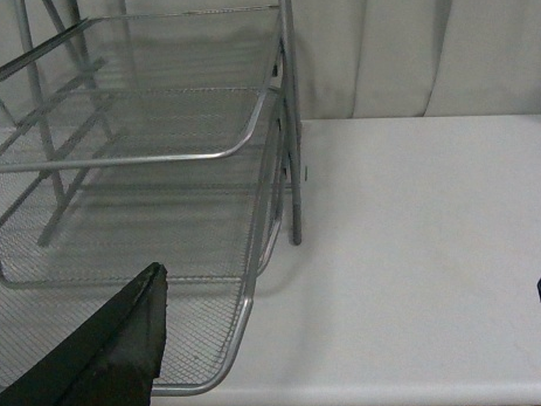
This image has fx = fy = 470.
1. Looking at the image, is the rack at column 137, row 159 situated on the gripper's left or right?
Left for the rack at column 137, row 159.
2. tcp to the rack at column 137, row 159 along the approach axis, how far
21.3 cm in the pointing direction.
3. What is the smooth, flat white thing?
It is a tabletop.
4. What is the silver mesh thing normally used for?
Holding and sorting items
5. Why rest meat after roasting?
To keep it juicy
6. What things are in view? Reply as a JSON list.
["tiered wire mesh rack", "white table", "pale backdrop with vertical folds", "black gripper finger"]
